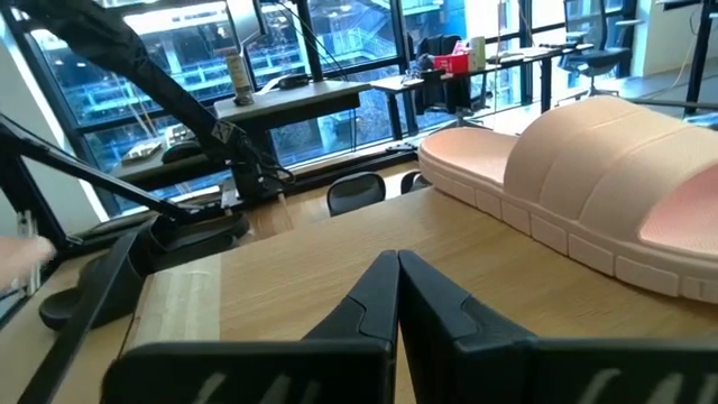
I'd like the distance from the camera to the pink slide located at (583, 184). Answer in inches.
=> 6.8 in
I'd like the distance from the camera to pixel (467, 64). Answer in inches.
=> 97.8 in
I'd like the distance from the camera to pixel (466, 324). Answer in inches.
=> 2.5 in
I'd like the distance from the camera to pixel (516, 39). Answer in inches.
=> 152.4 in
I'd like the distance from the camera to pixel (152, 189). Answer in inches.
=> 37.2 in
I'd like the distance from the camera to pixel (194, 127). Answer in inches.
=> 24.7 in
